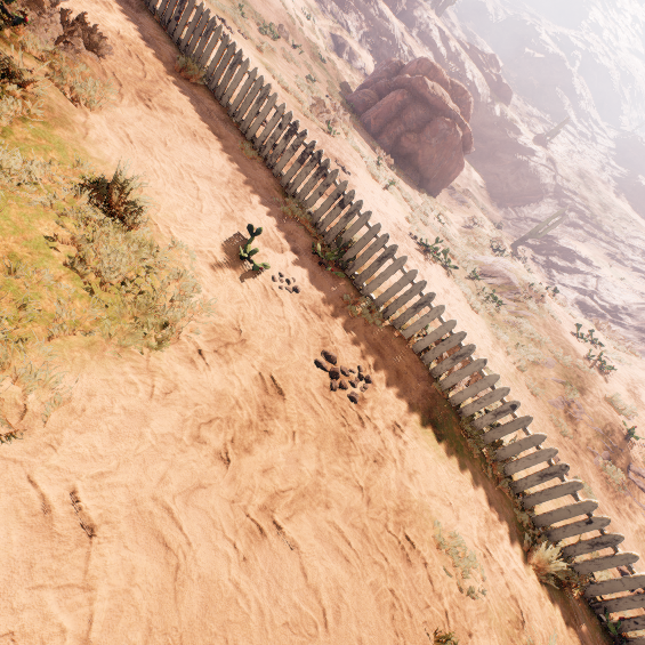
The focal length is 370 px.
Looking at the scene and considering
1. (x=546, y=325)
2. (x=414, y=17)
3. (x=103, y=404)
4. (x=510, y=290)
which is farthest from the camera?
(x=414, y=17)

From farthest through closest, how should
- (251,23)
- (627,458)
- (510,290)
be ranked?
(251,23) → (510,290) → (627,458)

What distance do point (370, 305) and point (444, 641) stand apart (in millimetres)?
4285

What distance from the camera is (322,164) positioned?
21.6ft

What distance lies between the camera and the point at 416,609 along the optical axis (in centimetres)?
300

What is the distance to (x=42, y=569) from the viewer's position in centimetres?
182

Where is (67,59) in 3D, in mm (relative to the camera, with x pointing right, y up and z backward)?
(-3179, 3272, -4494)

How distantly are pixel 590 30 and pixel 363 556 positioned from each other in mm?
118013

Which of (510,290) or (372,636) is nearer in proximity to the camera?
(372,636)

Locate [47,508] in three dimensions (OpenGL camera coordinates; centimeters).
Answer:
(-151, -102, -196)

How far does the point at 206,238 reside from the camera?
4.42 metres

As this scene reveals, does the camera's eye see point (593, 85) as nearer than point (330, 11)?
No

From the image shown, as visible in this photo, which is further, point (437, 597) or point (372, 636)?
point (437, 597)

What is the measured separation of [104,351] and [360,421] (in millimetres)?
2850

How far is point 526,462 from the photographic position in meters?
5.37

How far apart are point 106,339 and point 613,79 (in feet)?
357

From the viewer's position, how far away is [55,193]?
125 inches

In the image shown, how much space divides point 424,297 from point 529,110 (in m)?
75.7

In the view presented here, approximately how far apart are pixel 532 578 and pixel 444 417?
2100 mm

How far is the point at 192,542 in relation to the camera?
7.47 feet

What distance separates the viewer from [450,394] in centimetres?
606

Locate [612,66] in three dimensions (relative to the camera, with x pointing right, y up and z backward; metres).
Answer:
(60.05, 53.03, -77.59)

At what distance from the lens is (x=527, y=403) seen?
30.0ft
